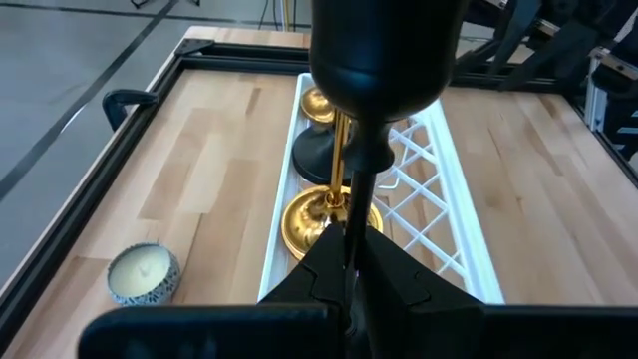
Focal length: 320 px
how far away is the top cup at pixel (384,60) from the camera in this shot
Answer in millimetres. I'd say 61 mm.
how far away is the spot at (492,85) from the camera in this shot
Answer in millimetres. I'd say 599 mm.
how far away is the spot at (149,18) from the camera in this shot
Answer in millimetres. I'd say 2735 mm.
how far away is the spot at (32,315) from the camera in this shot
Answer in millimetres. I'd say 303 mm.
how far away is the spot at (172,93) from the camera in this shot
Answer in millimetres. I'd say 550 mm.
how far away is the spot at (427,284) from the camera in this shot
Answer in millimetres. I'd say 65 mm.
